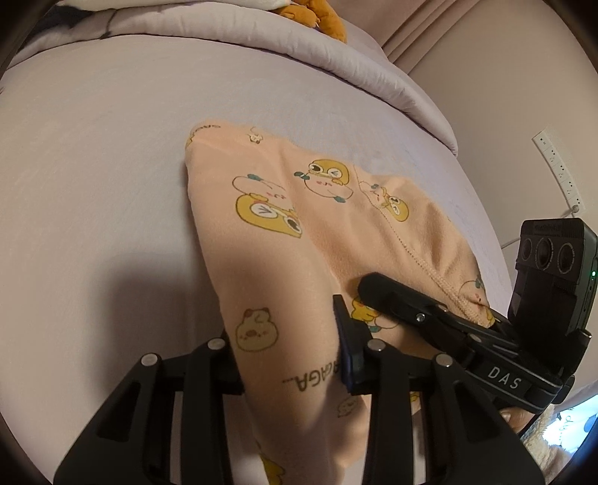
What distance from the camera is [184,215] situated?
0.445 ft

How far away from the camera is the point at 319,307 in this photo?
8.2 cm

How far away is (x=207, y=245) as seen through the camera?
9.1cm

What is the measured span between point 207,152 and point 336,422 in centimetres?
15.8

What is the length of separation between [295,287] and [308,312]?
0.033 ft

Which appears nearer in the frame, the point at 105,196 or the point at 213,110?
the point at 105,196

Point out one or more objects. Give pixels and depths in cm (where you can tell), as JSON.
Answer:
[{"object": "wide lilac bed sheet", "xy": [93, 168]}, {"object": "peach cartoon-print garment", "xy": [299, 231], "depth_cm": 10.3}]

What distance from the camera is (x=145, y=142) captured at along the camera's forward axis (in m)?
0.141

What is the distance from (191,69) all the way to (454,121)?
1.254 metres

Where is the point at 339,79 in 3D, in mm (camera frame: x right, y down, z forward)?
(87, -365, 408)

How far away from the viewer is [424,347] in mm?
105

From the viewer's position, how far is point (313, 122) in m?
0.257

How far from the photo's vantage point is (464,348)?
7.6cm

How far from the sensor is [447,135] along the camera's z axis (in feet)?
1.930

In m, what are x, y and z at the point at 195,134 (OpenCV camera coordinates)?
(-0.074, -0.078, 0.137)

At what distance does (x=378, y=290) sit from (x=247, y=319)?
7.5 cm

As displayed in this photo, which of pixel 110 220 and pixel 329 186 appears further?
pixel 329 186

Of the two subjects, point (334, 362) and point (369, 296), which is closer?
point (334, 362)
